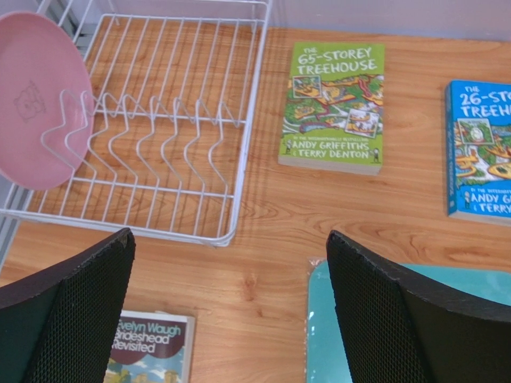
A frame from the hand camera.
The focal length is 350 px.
gripper lateral delta to the pink plate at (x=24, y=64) (cm): left 23.9
the green book offset from the gripper tips along pointing direction (cm): 27.5
fingertip-to-teal cutting board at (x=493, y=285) distance (cm): 39.7
lateral correction for the green book (cm): right 13.1
fingertip advance needed to reach the pink plate (cm): 28.3
